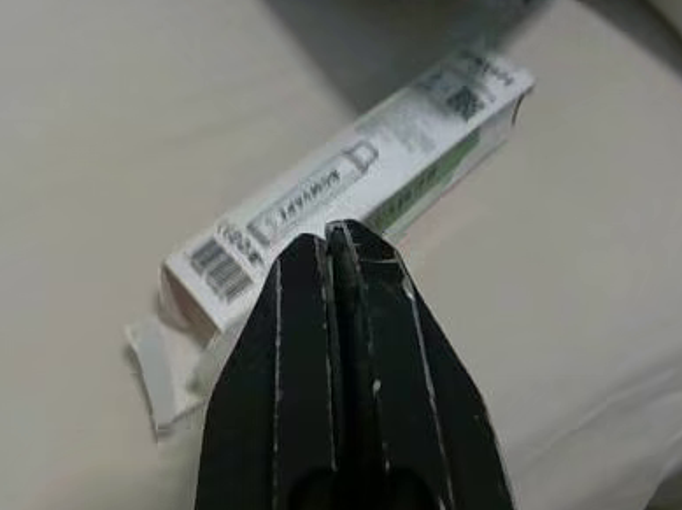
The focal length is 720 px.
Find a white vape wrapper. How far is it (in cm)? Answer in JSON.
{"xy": [381, 172], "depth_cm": 23.6}
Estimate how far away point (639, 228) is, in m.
0.255
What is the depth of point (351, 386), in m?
0.077
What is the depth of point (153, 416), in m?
0.235
